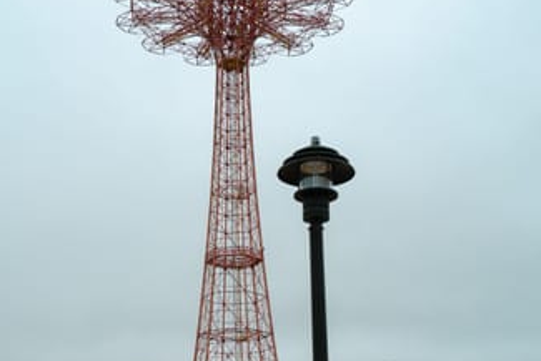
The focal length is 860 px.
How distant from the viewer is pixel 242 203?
48.4m

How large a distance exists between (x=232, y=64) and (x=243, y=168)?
20.2 ft

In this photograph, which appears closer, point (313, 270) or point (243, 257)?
point (313, 270)

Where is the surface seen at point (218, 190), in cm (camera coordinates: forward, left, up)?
(4838, 292, -56)

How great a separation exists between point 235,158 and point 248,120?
2.66m

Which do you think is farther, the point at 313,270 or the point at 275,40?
the point at 275,40

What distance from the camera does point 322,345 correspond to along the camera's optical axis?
9.65m

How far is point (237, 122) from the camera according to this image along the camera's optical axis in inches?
1976

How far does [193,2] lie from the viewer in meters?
45.5

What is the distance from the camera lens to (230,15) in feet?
154

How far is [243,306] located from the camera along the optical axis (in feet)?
155

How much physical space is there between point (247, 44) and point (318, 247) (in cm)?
3921

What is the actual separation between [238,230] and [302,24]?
11688mm

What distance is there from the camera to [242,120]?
50345 millimetres

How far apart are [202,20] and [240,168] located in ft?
28.0

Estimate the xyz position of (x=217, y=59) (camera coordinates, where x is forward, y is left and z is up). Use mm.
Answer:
(50053, 3097, 6994)

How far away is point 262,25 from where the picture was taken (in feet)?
154

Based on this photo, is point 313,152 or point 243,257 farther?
point 243,257

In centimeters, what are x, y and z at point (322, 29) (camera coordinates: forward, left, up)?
(4705, -274, 812)

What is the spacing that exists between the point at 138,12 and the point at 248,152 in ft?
32.8

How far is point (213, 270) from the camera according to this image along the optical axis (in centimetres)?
4685
